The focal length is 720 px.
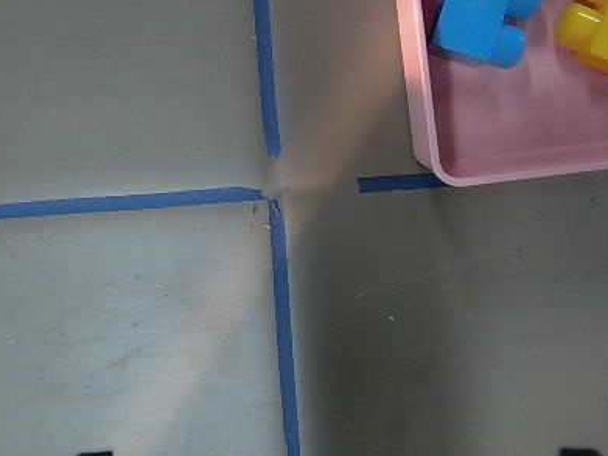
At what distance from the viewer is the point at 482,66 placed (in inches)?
18.71

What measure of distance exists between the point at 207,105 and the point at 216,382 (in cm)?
18.7

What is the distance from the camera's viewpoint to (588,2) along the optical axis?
18.47 inches

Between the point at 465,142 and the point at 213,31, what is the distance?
0.182 meters

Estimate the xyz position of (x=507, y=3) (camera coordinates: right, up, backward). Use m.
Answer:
(0.125, 0.137, -0.440)

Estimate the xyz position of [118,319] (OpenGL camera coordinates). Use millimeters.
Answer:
(-125, -62, -488)

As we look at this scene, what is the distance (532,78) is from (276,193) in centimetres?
18.6

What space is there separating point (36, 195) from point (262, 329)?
6.94 inches

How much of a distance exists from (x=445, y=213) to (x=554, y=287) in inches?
3.48

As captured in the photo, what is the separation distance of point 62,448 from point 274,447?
5.70 inches

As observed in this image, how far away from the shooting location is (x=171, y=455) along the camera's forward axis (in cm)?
49.8

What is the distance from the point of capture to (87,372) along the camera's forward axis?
491mm

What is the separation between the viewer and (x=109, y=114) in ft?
1.558

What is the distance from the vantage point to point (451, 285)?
490 mm

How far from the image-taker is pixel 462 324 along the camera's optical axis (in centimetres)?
49.3

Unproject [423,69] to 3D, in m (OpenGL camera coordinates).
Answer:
(0.063, 0.083, -0.376)

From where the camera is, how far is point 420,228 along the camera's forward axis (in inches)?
19.15

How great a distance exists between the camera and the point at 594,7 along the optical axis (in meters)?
0.467
